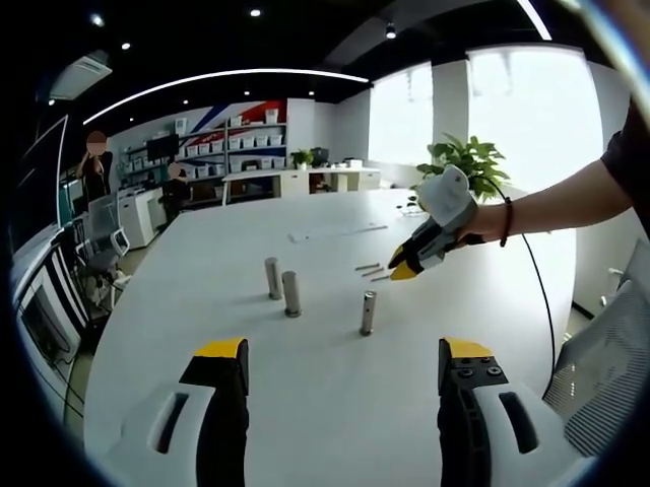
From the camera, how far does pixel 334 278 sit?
386 mm

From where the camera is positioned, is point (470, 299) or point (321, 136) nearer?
point (470, 299)

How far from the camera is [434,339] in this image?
244 millimetres

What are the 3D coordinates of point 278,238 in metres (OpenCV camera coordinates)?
(-0.155, -0.021, 0.552)

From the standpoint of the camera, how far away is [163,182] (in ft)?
8.51

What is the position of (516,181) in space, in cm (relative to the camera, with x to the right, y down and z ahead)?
(203.6, -75.0, 173.3)

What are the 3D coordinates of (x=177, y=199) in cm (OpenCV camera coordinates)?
(-288.1, -85.4, 300.8)

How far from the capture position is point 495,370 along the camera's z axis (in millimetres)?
62

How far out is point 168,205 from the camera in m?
2.85

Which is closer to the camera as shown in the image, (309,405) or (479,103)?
(309,405)

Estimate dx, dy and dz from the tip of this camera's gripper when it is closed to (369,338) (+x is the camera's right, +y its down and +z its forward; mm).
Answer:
(36, 58, 138)

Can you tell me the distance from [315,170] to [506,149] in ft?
8.72

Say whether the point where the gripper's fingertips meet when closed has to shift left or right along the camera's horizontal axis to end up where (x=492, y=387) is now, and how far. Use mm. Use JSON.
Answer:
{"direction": "right", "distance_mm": 55}

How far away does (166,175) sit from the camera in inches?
102.46

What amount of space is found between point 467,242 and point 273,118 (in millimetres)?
5409

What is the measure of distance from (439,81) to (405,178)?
1806 mm

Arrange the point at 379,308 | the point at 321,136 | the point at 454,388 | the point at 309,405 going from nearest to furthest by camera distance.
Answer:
the point at 454,388, the point at 309,405, the point at 379,308, the point at 321,136

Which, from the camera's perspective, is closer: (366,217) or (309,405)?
(309,405)

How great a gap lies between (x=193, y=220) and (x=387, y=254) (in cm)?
75.9

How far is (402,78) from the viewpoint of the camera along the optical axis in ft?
9.46

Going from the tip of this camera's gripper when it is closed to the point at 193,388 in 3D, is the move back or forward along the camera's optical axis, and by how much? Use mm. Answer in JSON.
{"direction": "back", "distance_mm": 61}

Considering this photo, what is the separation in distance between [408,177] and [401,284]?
347.8 cm

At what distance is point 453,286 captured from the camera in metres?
0.35

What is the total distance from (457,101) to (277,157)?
4060mm

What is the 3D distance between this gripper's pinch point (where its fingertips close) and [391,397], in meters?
0.12

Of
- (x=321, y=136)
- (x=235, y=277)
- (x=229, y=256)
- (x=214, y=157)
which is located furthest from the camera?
(x=321, y=136)

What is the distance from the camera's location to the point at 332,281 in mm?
375
